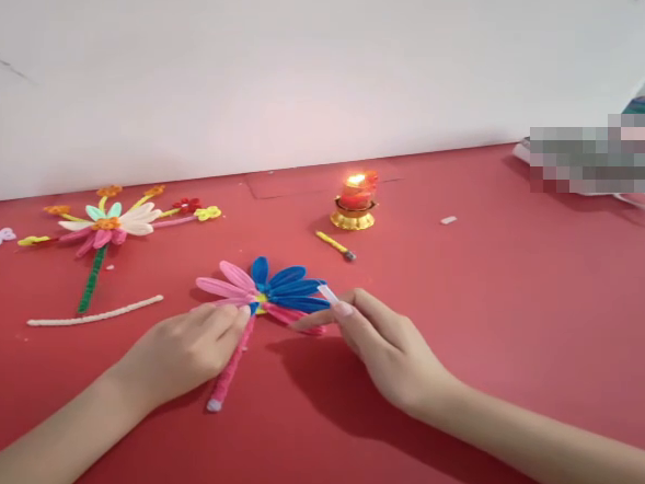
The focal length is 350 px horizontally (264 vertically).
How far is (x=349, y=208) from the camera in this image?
452 mm

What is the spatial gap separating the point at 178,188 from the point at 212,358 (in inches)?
14.79

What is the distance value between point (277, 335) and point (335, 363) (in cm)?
5.7

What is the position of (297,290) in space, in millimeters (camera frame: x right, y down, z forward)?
(-28, 66, 378)

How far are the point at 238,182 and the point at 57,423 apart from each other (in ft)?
1.451

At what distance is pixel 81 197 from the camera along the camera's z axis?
48.8 centimetres

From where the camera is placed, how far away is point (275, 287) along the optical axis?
37.5 cm

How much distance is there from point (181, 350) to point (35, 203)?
0.461m

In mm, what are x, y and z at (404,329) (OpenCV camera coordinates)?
(54, 81, 283)

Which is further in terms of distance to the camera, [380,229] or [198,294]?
[380,229]

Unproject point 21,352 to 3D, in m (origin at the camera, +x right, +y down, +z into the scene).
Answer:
(-0.293, 0.149, 0.300)

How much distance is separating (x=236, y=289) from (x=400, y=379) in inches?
6.88

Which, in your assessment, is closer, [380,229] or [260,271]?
[260,271]

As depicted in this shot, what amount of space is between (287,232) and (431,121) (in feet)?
1.182

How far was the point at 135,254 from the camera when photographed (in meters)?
0.412

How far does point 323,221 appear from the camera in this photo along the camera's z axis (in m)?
0.481

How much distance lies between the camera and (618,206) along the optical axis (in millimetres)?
538

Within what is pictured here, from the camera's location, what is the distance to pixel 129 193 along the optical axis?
1.663ft

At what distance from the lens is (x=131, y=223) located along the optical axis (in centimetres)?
43.3

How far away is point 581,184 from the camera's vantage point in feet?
3.267
